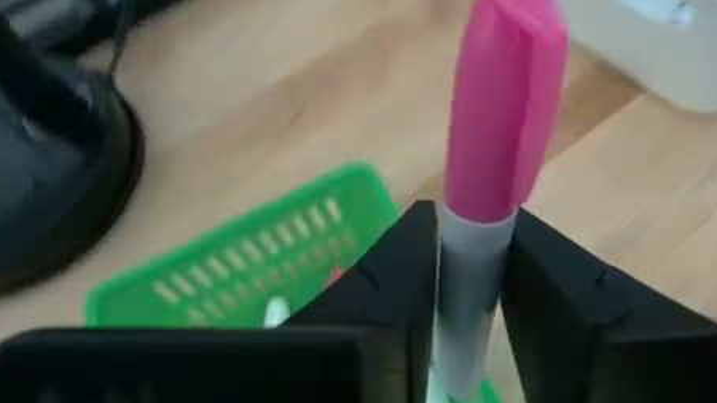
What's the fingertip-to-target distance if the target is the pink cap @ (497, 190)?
30mm, roughly.
